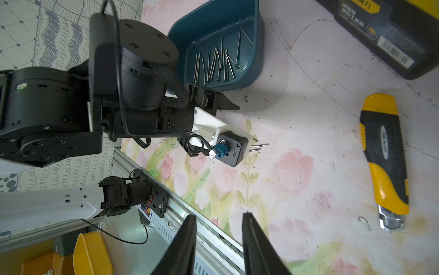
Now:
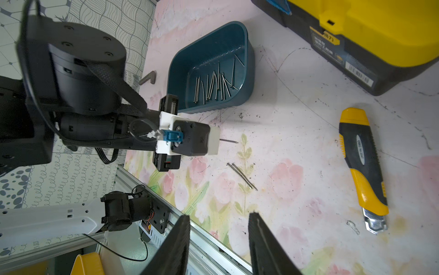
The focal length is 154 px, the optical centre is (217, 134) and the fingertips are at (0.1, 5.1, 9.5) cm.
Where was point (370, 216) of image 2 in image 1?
[386, 214]
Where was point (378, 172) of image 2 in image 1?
[402, 168]
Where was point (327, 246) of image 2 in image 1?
[334, 240]
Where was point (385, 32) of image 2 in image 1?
out of view
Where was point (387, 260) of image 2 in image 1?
[399, 258]
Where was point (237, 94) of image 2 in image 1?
[243, 75]
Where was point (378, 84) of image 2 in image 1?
[419, 65]
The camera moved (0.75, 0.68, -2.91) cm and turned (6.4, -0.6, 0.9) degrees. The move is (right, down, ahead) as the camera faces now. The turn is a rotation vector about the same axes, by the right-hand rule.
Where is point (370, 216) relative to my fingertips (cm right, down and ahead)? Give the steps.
Same point in image 1: (386, 214)
Lens distortion: small
Without the rotation = (386, 214) rotated by (-6.4, 0.6, -0.9) degrees = (403, 235)
Disparity in x = 403 - 370 = 33 px
Pixels from centre = 403 - 217 = 186 px
Depth = (focal length * move right - pixels from centre * move ahead) / disparity = (154 * 0.75 - 186 * (-2.91)) / 33 = (115.5 - (-541.26)) / 33 = 656.76 / 33 = 19.9 cm
Right of the camera ≈ 19.8 cm
Down from the camera ≈ 9.9 cm
Offset = (right, down, depth) - fingertips = (19.8, 9.9, 19.9) - (0.1, 5.1, 9.5) = (19.7, 4.8, 10.4) cm
Between the fingers? no
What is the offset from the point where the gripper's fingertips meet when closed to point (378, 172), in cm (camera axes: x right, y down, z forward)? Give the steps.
Same point in image 1: (402, 168)
Lens distortion: small
Without the rotation = (402, 168) rotated by (-6.4, 0.6, -0.9) degrees = (413, 184)
Disparity in x = 413 - 378 = 35 px
Pixels from centre = 413 - 217 = 196 px
Depth = (focal length * move right - pixels from centre * move ahead) / disparity = (154 * 0.75 - 196 * (-2.91)) / 35 = (115.5 - (-570.36)) / 35 = 685.86 / 35 = 19.6 cm
Right of the camera ≈ 20.5 cm
Down from the camera ≈ 4.5 cm
Offset = (right, down, depth) - fingertips = (20.5, 4.5, 19.6) - (0.1, 5.1, 9.5) = (20.4, -0.6, 10.1) cm
Between the fingers? no
